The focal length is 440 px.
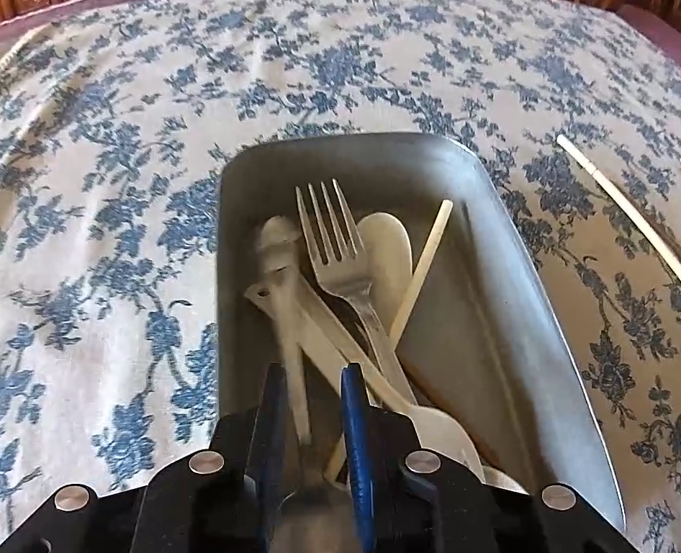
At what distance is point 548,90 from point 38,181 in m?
0.442

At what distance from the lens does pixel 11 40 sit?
45.7cm

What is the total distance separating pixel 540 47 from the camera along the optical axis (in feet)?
1.392

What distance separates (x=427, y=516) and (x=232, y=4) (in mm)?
558

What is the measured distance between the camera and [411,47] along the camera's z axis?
391mm

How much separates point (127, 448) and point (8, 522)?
0.242 ft

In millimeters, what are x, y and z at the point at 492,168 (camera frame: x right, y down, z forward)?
(103, -72, 282)

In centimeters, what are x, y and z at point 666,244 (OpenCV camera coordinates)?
(23.0, -2.1, 24.9)

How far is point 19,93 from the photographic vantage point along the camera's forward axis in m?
0.348

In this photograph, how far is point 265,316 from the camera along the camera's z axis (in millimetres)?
195

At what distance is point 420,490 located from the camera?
0.073 m

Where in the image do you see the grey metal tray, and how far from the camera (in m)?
(525,271), 0.165 m

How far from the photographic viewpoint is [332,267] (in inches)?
8.07

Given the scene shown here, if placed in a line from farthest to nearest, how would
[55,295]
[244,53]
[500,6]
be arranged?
[500,6]
[244,53]
[55,295]

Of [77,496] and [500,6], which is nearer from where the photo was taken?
[77,496]

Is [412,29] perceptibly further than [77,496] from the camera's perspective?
Yes

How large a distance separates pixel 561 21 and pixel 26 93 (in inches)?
27.03

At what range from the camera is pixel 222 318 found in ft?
0.493
